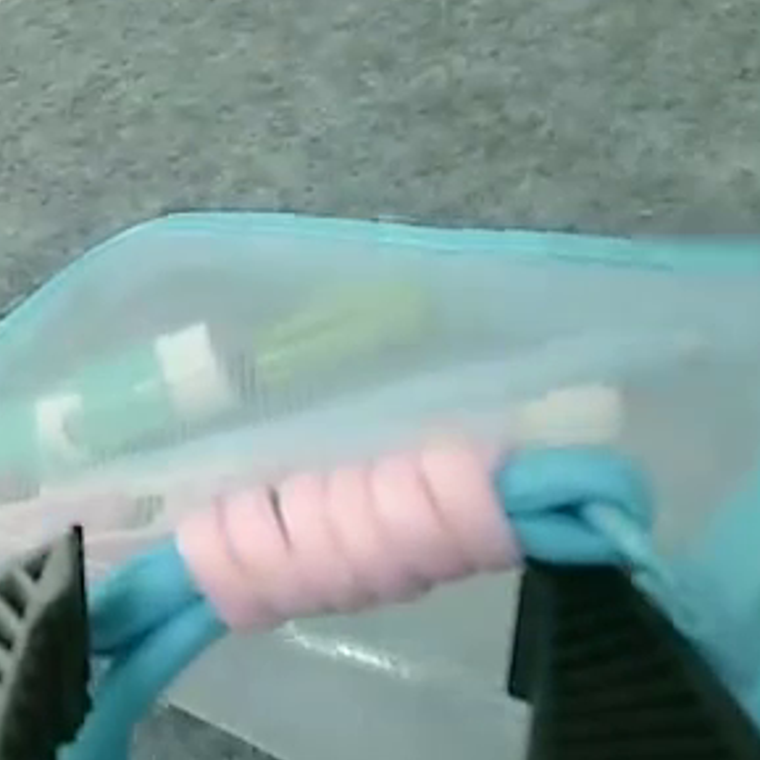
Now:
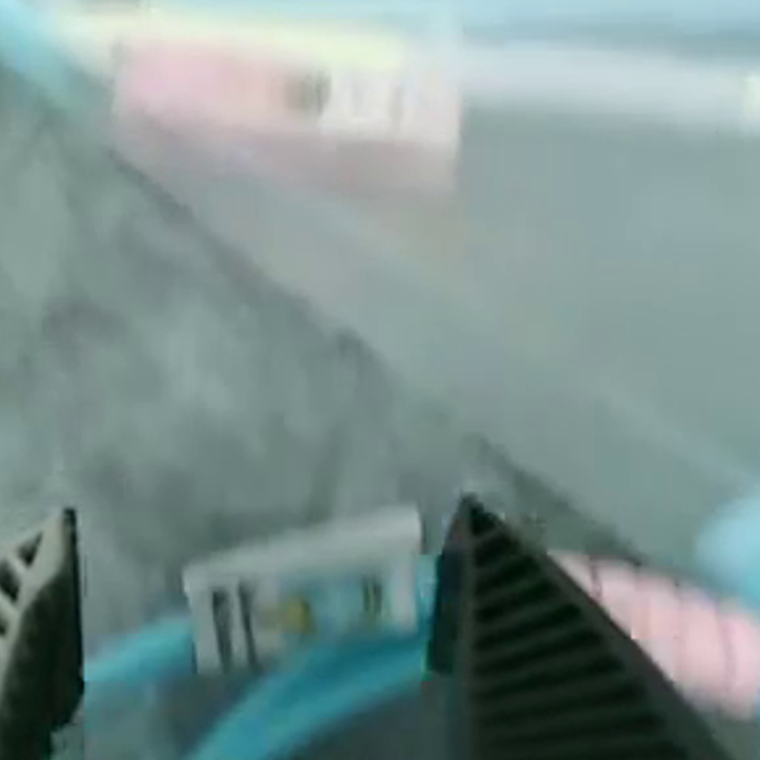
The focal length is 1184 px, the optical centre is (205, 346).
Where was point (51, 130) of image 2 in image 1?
out of view
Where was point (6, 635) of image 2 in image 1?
on the gripper
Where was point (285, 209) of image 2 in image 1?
hidden
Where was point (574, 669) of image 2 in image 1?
on the gripper
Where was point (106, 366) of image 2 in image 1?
out of view
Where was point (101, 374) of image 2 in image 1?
out of view
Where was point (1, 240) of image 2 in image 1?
out of view
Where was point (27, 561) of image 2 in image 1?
on the gripper
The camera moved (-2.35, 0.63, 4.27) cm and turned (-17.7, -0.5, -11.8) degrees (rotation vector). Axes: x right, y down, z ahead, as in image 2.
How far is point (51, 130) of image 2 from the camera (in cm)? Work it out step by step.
Match in image 1: out of view, so can't triangulate
Depth by eye ≈ 22.9 cm
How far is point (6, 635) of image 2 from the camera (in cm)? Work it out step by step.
Match in image 1: it moves with the camera, so can't triangulate
Depth by eye ≈ 10.6 cm
